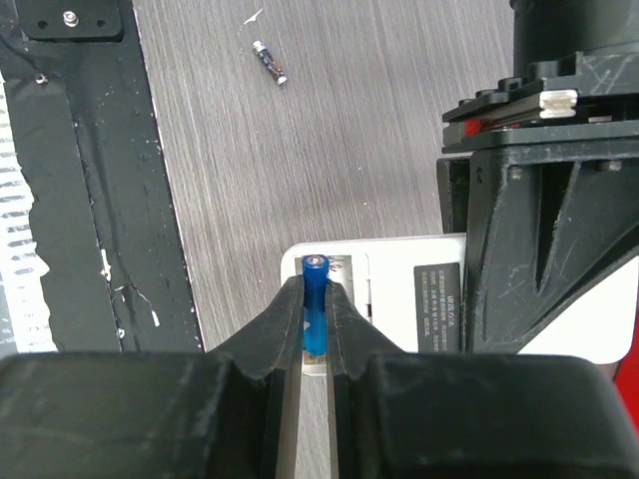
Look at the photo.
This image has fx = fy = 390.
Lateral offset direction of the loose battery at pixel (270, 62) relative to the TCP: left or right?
Left!
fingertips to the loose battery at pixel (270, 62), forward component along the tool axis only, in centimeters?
26.1 cm.
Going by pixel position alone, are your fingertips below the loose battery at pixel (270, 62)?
Yes.
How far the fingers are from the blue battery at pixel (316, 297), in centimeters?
0.9 cm from the fingertips.
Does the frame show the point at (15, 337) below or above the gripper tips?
The point at (15, 337) appears below the gripper tips in the frame.
